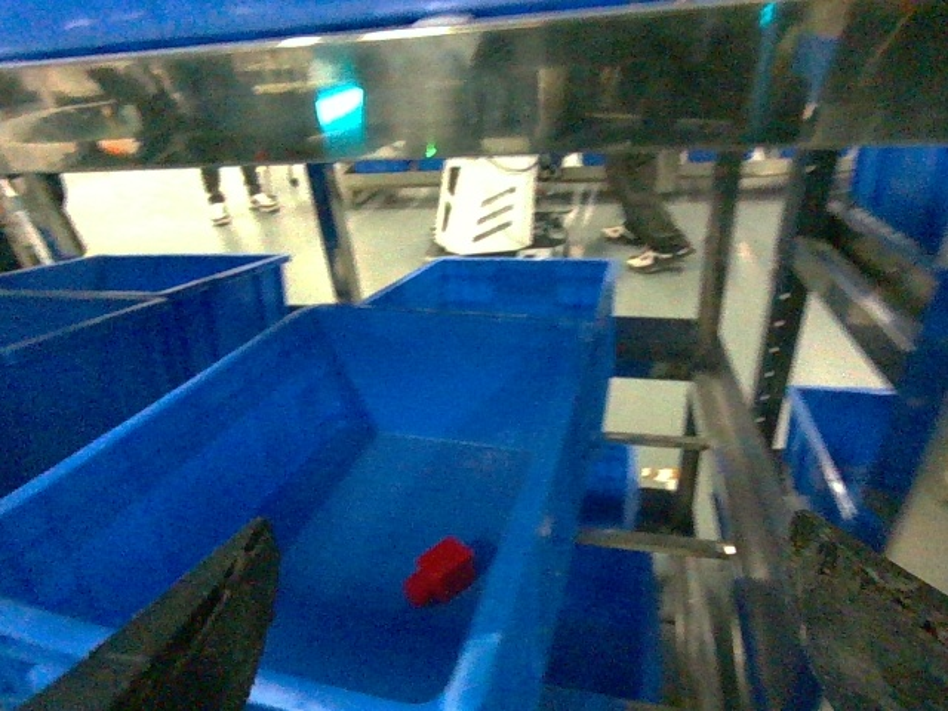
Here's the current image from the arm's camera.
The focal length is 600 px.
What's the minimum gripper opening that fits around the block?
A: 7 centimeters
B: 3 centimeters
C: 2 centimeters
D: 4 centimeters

D

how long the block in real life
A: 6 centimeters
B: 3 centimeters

A

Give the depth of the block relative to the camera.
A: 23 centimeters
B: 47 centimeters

B

